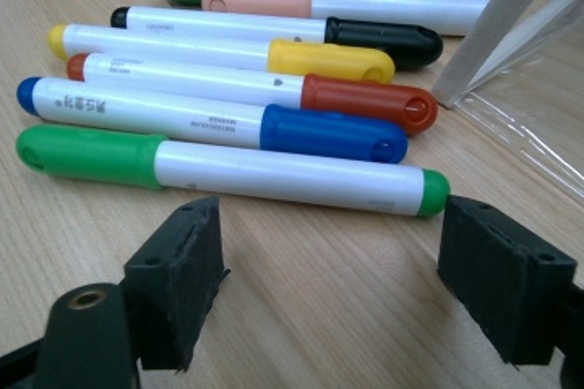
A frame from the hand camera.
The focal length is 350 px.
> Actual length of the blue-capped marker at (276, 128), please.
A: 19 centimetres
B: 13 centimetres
B
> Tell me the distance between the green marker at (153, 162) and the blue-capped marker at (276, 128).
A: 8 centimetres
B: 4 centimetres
B
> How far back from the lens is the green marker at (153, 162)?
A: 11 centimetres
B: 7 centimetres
A
